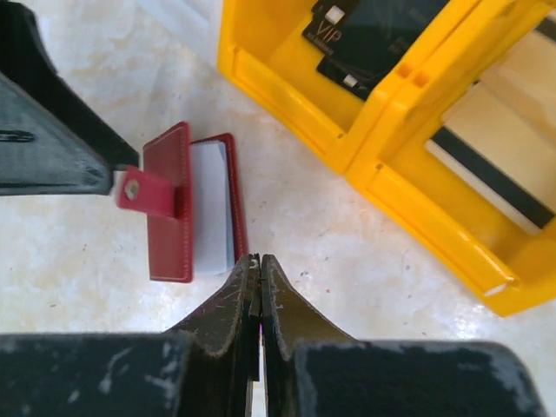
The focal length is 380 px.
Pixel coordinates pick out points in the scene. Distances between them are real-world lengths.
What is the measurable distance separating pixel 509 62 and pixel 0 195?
0.954ft

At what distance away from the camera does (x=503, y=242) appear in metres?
0.236

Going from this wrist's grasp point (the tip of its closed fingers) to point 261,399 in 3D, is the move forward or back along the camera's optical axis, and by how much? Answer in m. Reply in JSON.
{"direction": "back", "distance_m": 0.096}

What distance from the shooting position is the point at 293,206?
27.5 centimetres

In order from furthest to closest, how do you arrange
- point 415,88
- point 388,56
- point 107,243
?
1. point 107,243
2. point 388,56
3. point 415,88

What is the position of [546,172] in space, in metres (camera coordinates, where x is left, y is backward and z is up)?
(-0.164, -0.230, 0.022)

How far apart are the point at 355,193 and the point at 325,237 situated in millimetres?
38

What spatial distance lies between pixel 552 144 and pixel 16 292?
43.6 cm

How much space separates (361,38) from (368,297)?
0.592 ft

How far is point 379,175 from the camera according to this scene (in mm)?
216

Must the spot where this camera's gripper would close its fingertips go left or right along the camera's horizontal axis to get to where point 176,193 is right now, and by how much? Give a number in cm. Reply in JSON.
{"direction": "left", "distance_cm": 5.7}

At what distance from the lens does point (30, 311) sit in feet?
1.074

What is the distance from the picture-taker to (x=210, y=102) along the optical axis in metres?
0.302

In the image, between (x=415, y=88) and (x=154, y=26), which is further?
(x=154, y=26)

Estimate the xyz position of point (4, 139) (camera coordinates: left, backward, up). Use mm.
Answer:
(111, -149, 28)

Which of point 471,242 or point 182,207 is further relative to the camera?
point 182,207

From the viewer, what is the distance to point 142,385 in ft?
0.100

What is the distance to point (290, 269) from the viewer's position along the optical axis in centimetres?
27.1

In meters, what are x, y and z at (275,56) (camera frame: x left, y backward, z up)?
(0.002, -0.284, 0.115)

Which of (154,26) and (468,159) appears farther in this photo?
(154,26)

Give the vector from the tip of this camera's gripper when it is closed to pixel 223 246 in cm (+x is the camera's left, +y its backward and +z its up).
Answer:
(3.1, -11.6, -0.5)

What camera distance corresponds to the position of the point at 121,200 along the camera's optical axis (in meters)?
0.182

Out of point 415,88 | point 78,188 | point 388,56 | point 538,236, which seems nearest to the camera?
point 78,188

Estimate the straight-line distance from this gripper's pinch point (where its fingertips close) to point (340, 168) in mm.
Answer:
106

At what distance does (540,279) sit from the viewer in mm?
182

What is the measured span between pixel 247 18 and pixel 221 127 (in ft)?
0.278

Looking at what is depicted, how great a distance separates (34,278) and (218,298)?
313 mm
